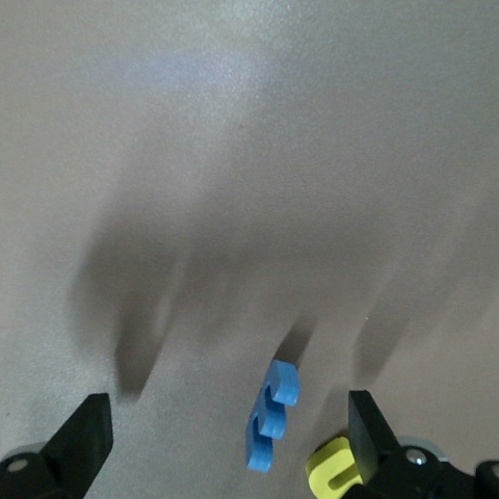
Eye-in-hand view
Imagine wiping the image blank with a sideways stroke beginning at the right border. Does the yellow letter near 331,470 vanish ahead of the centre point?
Yes
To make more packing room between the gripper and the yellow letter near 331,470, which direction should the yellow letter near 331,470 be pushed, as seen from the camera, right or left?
Right
